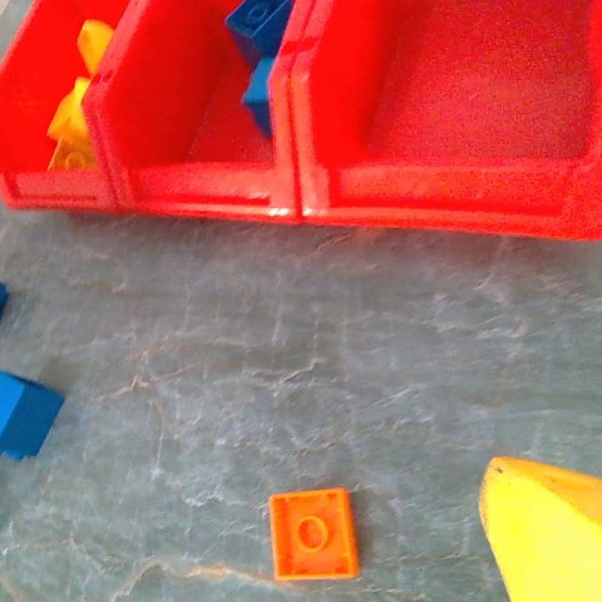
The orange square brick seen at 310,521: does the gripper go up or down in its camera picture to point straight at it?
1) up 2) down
2)
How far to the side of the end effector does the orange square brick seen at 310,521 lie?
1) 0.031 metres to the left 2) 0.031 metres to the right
2)
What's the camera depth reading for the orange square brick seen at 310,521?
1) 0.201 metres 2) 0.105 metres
1)
